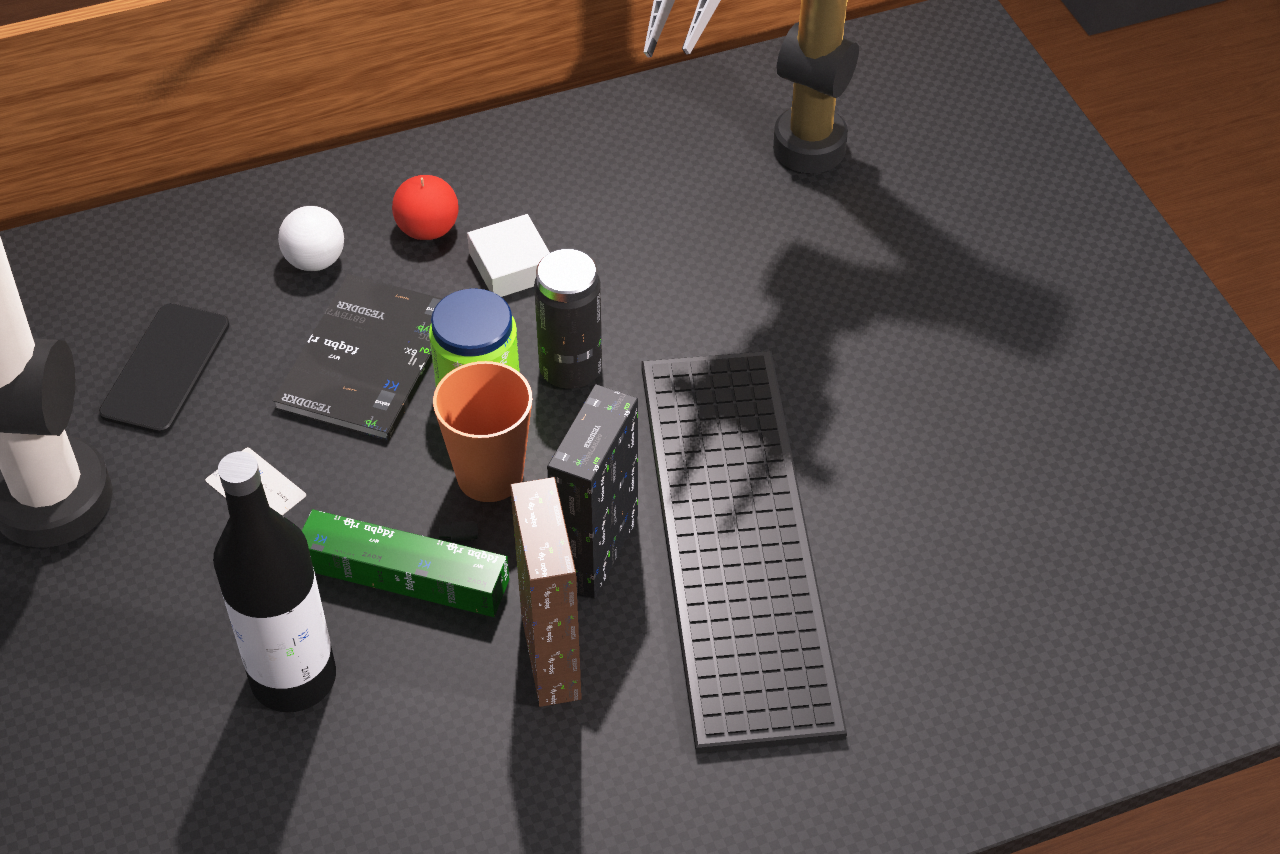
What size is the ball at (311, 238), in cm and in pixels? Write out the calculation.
Real size ≈ 6.5 cm
Opposite edges: (278, 238), (343, 238)
Size in the image = 343 - 278 = 65 px
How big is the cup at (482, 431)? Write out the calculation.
Real size ≈ 13.3 cm
Opposite edges: (482, 361), (482, 501)
Size in the image = 501 - 361 = 140 px
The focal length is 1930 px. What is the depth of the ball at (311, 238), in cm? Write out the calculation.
Depth = focal length × real size / size in the image = 1930 × 6.5 / 65 = 193.0 cm
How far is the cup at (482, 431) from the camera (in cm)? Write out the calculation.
Depth = focal length × real size / size in the image = 1930 × 13.3 / 140 = 183.3 cm
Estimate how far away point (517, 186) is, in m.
2.079
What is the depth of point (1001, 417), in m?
1.881
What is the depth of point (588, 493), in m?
1.625
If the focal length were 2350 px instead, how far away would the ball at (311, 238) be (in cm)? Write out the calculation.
Depth = focal length × real size / size in the image = 2350 × 6.5 / 65 = 235.0 cm
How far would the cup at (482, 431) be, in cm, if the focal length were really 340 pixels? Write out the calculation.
Depth = focal length × real size / size in the image = 340 × 13.3 / 140 = 32.3 cm
